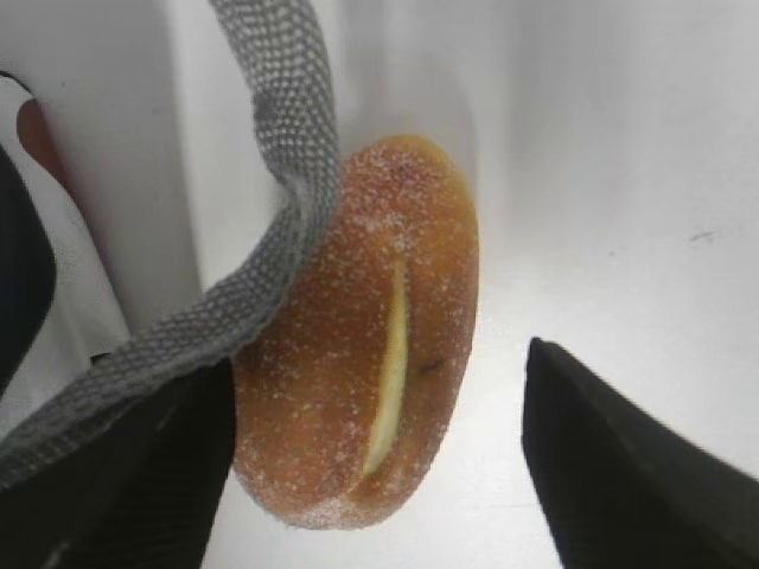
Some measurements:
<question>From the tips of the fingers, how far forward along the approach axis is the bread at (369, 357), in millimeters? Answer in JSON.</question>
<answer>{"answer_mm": 9}</answer>
